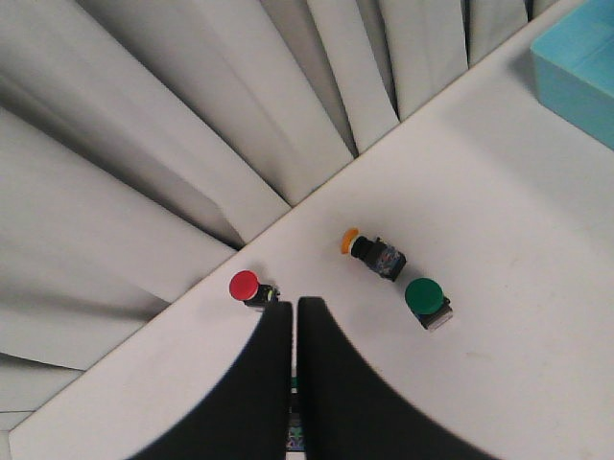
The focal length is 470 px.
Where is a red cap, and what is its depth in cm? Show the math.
Pixel: (244, 283)
Opposite edges: (244, 270), (244, 300)
Size in pixels = 300 - 270 = 30 px
True size ≈ 3.6 cm
Distance from the camera = focal length × true size / size in pixels = 470 × 3.6 / 30 = 56.4 cm
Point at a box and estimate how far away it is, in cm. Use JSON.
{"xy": [574, 52], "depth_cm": 59.1}
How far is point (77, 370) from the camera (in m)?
0.695
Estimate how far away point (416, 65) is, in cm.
60.7
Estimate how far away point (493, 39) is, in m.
0.662
